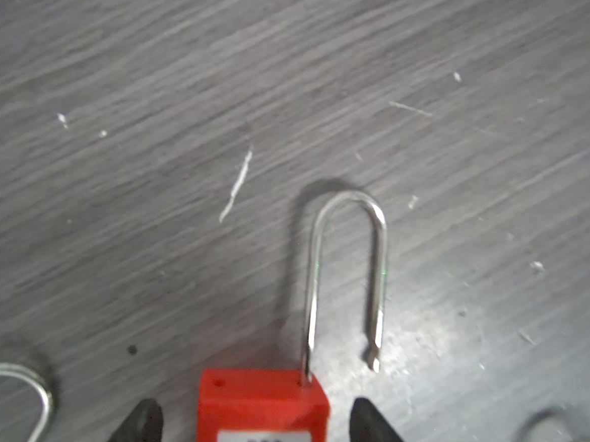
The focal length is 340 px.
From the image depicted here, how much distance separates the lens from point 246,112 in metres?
0.110

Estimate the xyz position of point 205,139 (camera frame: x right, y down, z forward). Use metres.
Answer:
(-0.029, -0.025, 0.107)

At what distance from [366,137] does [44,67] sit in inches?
4.11

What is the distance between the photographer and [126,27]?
9.9 cm

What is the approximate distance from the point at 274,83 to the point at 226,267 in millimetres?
59

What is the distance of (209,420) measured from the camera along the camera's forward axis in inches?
3.69

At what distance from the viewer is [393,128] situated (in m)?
0.122

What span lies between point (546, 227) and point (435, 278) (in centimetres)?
4.6

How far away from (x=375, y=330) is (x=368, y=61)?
8.7cm

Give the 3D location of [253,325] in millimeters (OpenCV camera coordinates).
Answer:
(-15, 34, 114)

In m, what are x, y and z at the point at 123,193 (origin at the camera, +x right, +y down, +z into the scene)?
(-0.055, -0.008, 0.102)

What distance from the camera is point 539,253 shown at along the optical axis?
0.138 meters

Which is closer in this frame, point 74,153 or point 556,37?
point 74,153

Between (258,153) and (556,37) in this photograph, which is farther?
(556,37)

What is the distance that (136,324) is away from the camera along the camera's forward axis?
10.5 centimetres

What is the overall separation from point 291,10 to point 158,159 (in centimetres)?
6.2

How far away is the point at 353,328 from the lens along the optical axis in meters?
0.122

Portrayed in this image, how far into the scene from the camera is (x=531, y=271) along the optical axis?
137 millimetres

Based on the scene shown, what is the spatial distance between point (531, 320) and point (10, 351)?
183mm

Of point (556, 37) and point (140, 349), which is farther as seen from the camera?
point (556, 37)

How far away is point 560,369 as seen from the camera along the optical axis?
0.143m
